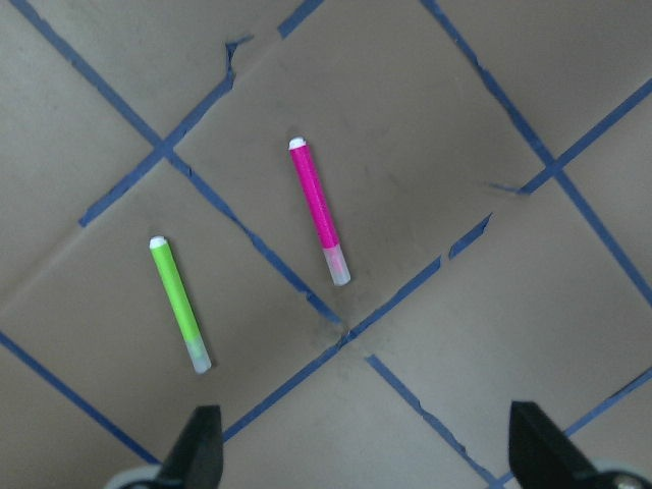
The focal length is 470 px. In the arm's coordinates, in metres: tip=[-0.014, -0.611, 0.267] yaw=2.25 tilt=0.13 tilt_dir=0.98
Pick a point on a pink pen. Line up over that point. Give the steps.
Pink pen: pixel (300, 152)
Spot straight below the gripper: (330, 248)
Error right in the picture: about -0.024 m
Error up in the picture: about 0.084 m
Picture right, in the arm's axes = (cos(yaw), sin(yaw)) = (cos(2.25), sin(2.25)) = (-0.628, 0.778)
Picture up, in the arm's axes = (-sin(yaw), cos(yaw)) = (-0.778, -0.628)
Move = error right * picture right + error up * picture up = -0.024 * (-0.628, 0.778) + 0.084 * (-0.778, -0.628) = (-0.050, -0.071) m
New position = tip + move = (-0.014, -0.611) + (-0.050, -0.071) = (-0.064, -0.682) m
Distance to move = sqrt((-0.050)^2 + (-0.071)^2) = 0.087 m
Lined up before moving (within 0.02 m)? 0.087 >= 0.02, so no
